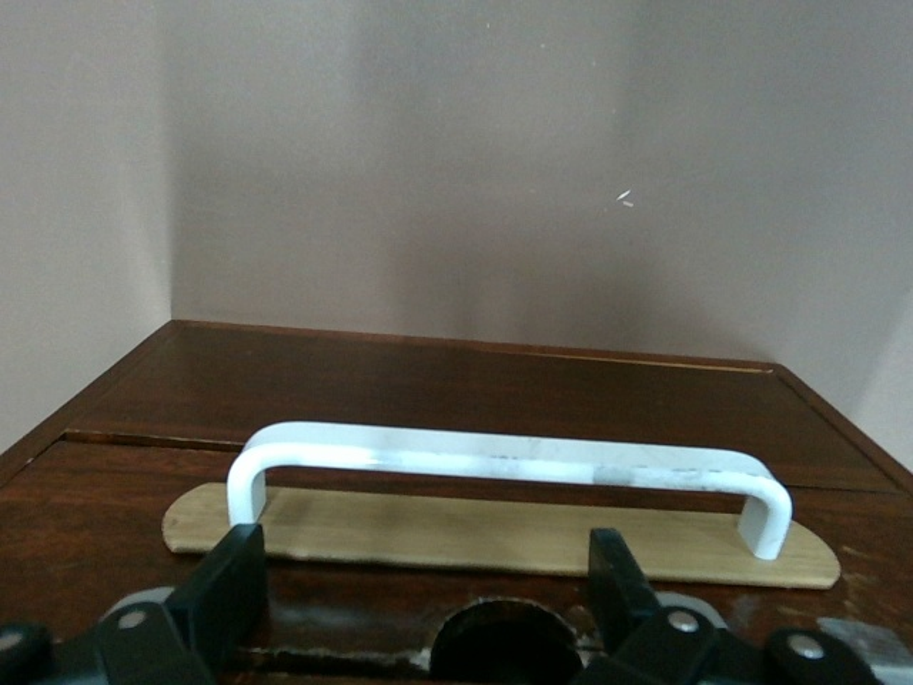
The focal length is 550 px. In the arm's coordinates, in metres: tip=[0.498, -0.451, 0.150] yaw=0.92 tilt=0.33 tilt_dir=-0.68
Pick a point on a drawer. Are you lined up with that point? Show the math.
Drawer: at (500, 530)
Going straight down, the gripper lands at: (426, 557)
Gap right in the picture ≈ 0.023 m
Gap up in the picture ≈ 0.003 m
Picture right, in the arm's axes = (cos(yaw), sin(yaw)) = (cos(0.92), sin(0.92)) = (0.606, 0.796)
Picture up, in the arm's axes = (-sin(yaw), cos(yaw)) = (-0.796, 0.606)
Move = gap right · picture right + gap up · picture up = 0.023 · (0.606, 0.796) + 0.003 · (-0.796, 0.606) = (0.012, 0.020) m
Goal = tip + move = (0.498, -0.451) + (0.012, 0.020) = (0.510, -0.431) m
Length of the move = √(0.012² + 0.020²) = 0.023 m
Lined up (within 0.02 m)? 0.023 ≥ 0.02, so no
